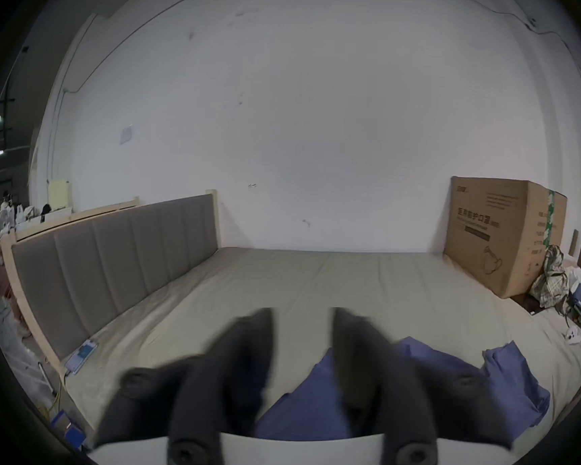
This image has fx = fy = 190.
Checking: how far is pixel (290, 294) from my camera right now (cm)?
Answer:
It's 69.4 cm away.
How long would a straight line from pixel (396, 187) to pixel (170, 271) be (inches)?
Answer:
roughly 50.0 in
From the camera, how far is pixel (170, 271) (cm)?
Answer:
Looks like 77.6 cm.
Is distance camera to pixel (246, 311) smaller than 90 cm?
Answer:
yes
